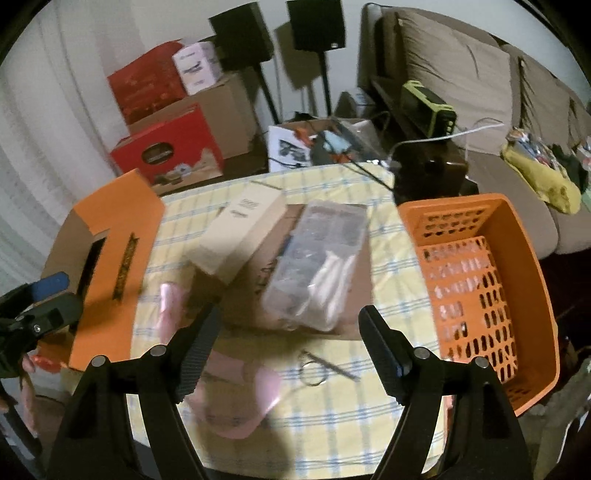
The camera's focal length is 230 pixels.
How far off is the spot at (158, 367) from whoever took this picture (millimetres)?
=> 62 millimetres
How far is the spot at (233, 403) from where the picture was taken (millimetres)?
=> 174 millimetres
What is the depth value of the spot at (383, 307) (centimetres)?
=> 20.5 centimetres
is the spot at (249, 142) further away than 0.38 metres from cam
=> yes
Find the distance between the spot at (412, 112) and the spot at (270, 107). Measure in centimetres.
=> 55.9 centimetres
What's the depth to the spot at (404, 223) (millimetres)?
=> 251 millimetres
